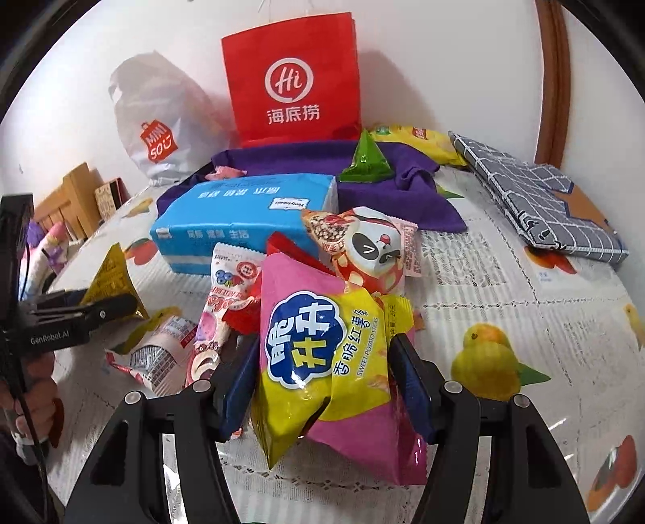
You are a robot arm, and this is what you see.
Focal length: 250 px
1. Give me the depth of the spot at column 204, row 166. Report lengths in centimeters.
36.1 cm
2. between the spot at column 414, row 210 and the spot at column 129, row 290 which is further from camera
The spot at column 414, row 210
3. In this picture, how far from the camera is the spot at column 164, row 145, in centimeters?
36.5 cm
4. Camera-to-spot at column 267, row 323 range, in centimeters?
9.6 cm
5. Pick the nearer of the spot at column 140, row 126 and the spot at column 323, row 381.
The spot at column 323, row 381
